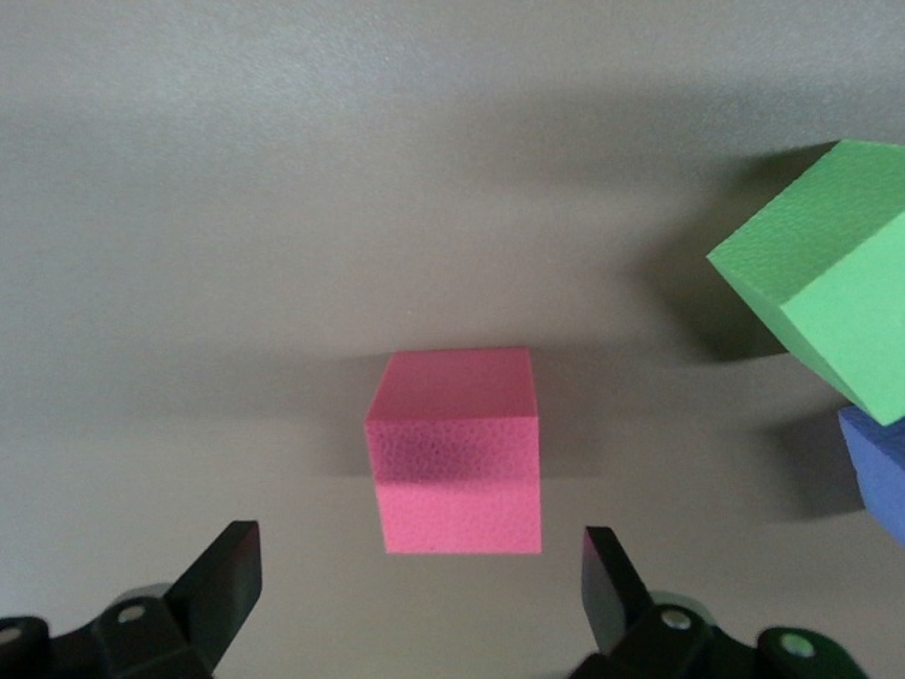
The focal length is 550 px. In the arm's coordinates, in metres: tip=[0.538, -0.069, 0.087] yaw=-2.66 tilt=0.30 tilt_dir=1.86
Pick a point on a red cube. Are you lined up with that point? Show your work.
Red cube: pixel (456, 449)
Where the gripper would land: (433, 481)
Gap right in the picture ≈ 0.008 m
Gap up in the picture ≈ 0.014 m
Picture right, in the arm's axes = (cos(yaw), sin(yaw)) = (cos(-2.66), sin(-2.66)) = (-0.886, -0.463)
Picture up, in the arm's axes = (-sin(yaw), cos(yaw)) = (0.463, -0.886)
Move = gap right × picture right + gap up × picture up = 0.008 × (-0.886, -0.463) + 0.014 × (0.463, -0.886) = (-0.001, -0.016) m
New position = tip + move = (0.538, -0.069) + (-0.001, -0.016) = (0.537, -0.085) m
Length of the move = √((-0.001)² + (-0.016)²) = 0.016 m
Lined up (within 0.02 m)? 0.016 < 0.02, so yes
